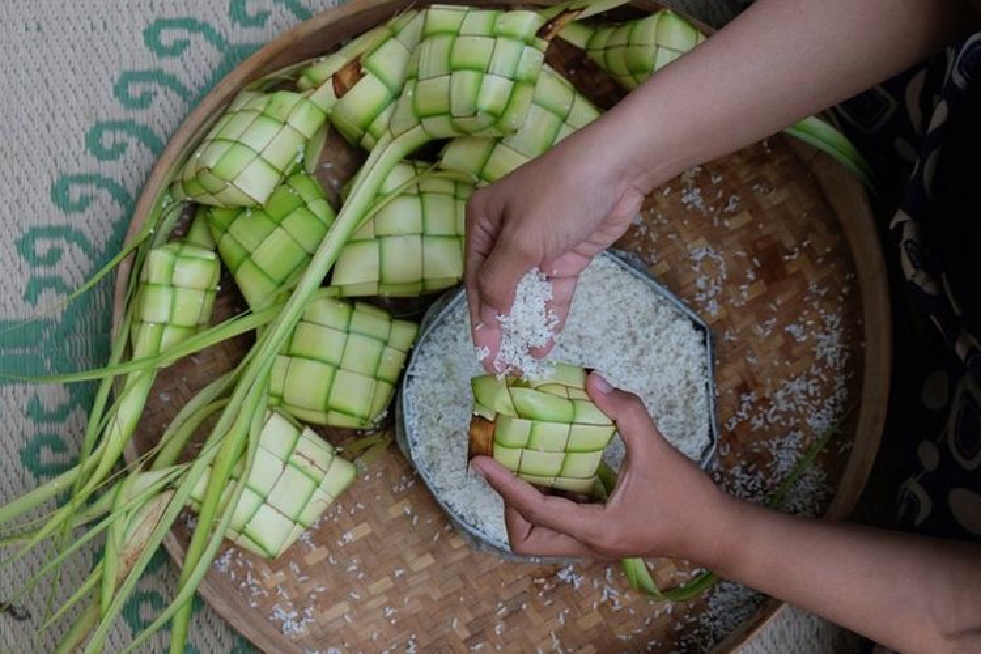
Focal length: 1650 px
- The metal bowl at pixel (450, 308) — depth?
- approximately 1.22 meters
- how wide the ketupat casing at pixel (284, 487) is?
- approximately 0.07 meters
- The ketupat casing at pixel (284, 487) — real length?
- approximately 0.10 meters
- What's the span of the bowl of rice at pixel (591, 340) along its longest direction?
- approximately 0.25 meters
- Does the metal bowl at pixel (450, 308) measure wider than 0.2 meters across?
- yes
